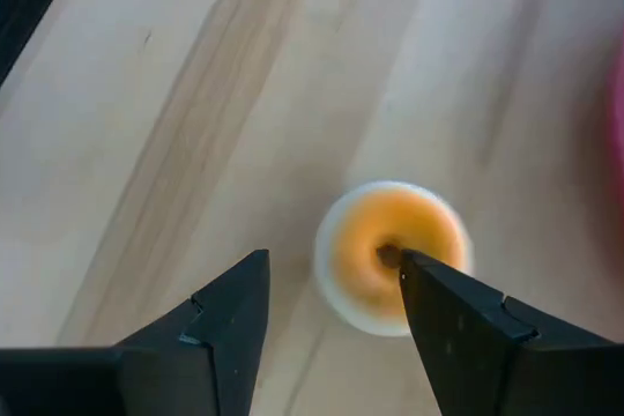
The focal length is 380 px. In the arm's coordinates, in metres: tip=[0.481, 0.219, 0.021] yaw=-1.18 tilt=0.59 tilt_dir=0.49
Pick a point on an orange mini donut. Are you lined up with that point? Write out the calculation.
Orange mini donut: pixel (391, 262)
Where the gripper would land: (340, 270)
Gap right in the image ≈ 0.016 m
Gap up in the image ≈ 0.002 m
Image right, in the arm's axes = (cos(yaw), sin(yaw)) = (cos(-1.18), sin(-1.18)) = (0.381, -0.925)
Image up, in the arm's axes = (-sin(yaw), cos(yaw)) = (0.925, 0.381)
Move = gap right × image right + gap up × image up = 0.016 × (0.381, -0.925) + 0.002 × (0.925, 0.381) = (0.008, -0.014) m
Goal = tip + move = (0.481, 0.219) + (0.008, -0.014) = (0.489, 0.205) m
Distance to move = √(0.008² + (-0.014)²) = 0.016 m
Lined up (within 0.02 m)? 0.016 < 0.02, so yes
